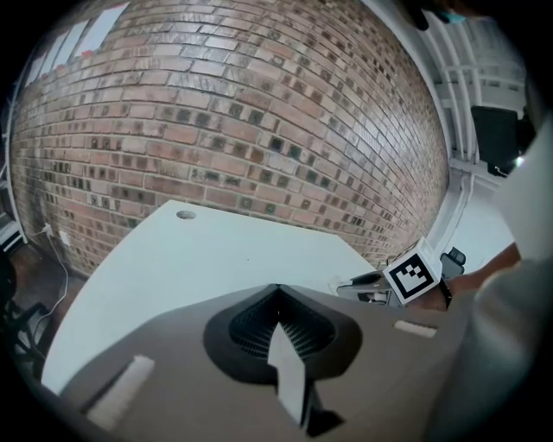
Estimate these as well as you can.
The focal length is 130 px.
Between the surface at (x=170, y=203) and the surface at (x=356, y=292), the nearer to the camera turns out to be the surface at (x=356, y=292).
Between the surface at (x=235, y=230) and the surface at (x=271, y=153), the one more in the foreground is the surface at (x=235, y=230).
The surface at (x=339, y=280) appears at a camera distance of 264 mm.
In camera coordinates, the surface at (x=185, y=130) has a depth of 319 mm.
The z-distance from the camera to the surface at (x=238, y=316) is 60 mm.
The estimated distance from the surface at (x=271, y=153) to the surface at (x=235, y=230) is 298 mm.
